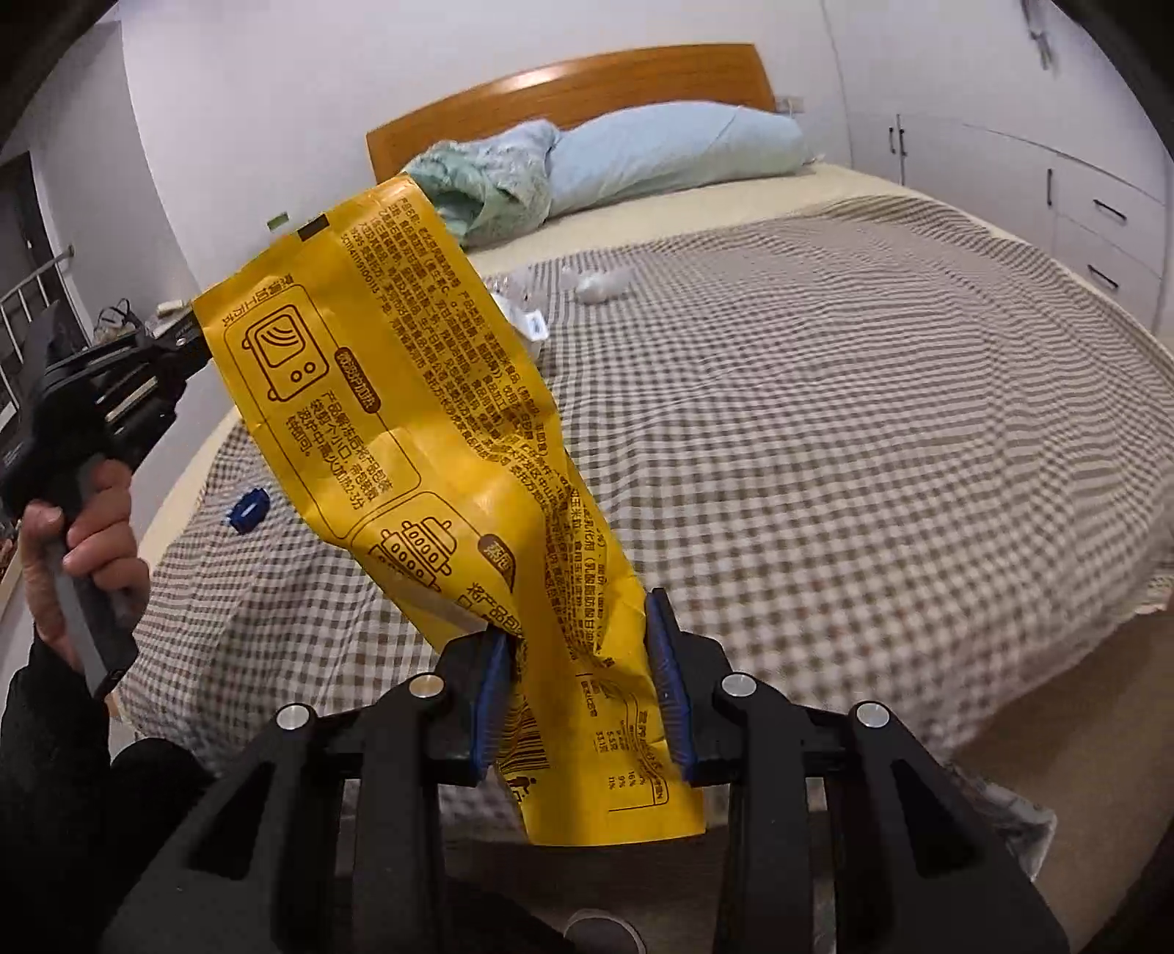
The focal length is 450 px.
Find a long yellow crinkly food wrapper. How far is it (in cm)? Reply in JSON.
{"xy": [439, 410], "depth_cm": 9.2}
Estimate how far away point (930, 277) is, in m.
0.413
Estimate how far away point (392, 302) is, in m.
0.085
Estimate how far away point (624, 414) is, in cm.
33.6
